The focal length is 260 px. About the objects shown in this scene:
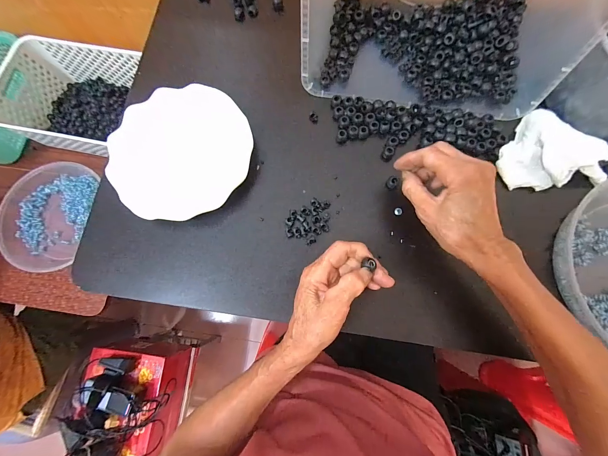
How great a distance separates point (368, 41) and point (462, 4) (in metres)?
0.12

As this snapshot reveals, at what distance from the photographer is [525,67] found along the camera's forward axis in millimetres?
342

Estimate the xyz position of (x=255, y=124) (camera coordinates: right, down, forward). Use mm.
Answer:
(-64, -136, 346)

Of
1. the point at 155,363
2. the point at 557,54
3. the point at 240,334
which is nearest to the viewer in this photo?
the point at 557,54

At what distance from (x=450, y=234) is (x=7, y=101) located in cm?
83.0

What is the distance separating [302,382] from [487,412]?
523 mm

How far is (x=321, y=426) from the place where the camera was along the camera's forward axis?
0.32m

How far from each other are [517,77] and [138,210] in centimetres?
51.4

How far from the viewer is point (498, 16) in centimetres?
34.9

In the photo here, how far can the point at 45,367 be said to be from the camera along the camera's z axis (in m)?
0.67

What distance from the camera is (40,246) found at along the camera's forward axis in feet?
1.86

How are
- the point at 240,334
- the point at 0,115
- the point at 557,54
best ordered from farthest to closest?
the point at 240,334 > the point at 0,115 > the point at 557,54

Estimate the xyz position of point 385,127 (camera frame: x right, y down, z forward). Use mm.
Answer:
(108, -132, 350)

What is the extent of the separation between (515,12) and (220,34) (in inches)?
16.30

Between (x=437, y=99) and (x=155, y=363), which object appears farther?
(x=155, y=363)

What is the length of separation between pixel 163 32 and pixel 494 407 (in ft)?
3.29

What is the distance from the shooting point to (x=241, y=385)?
0.29 meters

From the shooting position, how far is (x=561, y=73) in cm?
29.3

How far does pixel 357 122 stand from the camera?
35.3cm

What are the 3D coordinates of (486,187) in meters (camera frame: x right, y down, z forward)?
(0.157, -0.035, 0.229)

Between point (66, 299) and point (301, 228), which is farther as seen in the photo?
point (66, 299)

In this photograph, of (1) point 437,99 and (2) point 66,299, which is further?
(2) point 66,299

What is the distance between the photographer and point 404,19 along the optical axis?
0.38 meters
